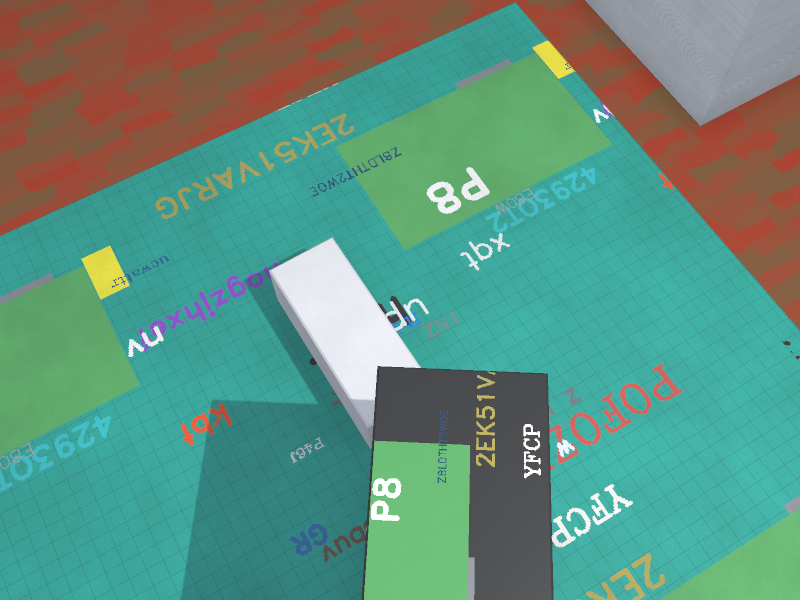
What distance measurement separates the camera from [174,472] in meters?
0.466

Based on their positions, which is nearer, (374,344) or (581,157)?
(374,344)

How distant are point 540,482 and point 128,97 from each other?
1335 millimetres

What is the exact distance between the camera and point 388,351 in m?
0.454

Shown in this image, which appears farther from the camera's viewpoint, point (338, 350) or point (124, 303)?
point (124, 303)

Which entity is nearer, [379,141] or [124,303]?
[124,303]

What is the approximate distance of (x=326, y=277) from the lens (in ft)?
1.554

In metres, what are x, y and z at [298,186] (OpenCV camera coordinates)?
(-0.063, -0.071, 0.546)

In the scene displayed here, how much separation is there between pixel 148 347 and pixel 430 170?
202mm

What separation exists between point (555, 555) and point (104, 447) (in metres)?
0.245

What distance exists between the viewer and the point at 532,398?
0.306 metres

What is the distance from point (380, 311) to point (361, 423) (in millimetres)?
60

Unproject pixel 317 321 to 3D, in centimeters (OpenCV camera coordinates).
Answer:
(-4.4, 1.1, 46.2)

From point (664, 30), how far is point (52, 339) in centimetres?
116.7

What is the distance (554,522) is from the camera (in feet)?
1.480

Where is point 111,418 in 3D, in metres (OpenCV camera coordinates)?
(-0.158, 0.065, 0.480)

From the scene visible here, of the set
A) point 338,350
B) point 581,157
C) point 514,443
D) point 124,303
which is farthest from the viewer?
point 581,157

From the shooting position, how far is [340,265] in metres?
0.477

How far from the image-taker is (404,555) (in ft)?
0.926

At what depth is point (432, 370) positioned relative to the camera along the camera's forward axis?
31.1cm

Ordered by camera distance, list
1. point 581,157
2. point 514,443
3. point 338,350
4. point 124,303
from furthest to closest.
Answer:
point 581,157
point 124,303
point 338,350
point 514,443

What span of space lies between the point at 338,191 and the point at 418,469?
0.926 feet

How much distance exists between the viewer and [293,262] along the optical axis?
1.569 ft
